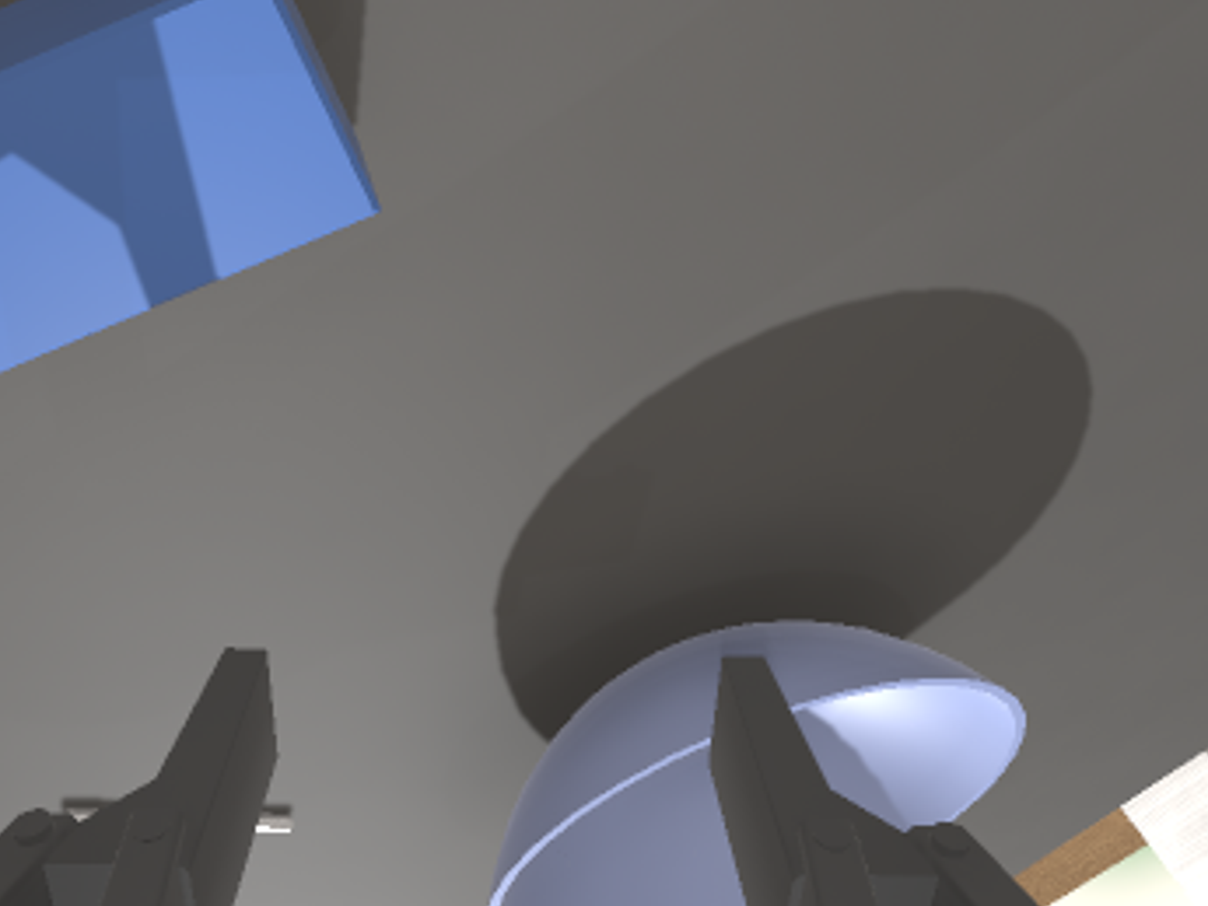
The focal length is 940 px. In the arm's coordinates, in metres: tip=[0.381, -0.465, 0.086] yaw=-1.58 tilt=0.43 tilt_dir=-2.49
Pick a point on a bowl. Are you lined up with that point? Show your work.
Bowl: at (670, 823)
Spot straight below the gripper: (425, 473)
Gap right in the image ≈ 0.077 m
Gap up in the image ≈ -0.185 m
Image right, in the arm's axes = (cos(yaw), sin(yaw)) = (cos(-1.58), sin(-1.58)) = (-0.009, -1.000)
Image up, in the arm's axes = (-sin(yaw), cos(yaw)) = (1.000, -0.009)
Move = gap right * image right + gap up * image up = 0.077 * (-0.009, -1.000) + (-0.185) * (1.000, -0.009) = (-0.186, -0.075) m
Goal = tip + move = (0.381, -0.465) + (-0.186, -0.075) = (0.195, -0.540) m
Distance to move = sqrt((-0.186)^2 + (-0.075)^2) = 0.201 m
Lined up (within 0.02 m)? 0.201 >= 0.02, so no
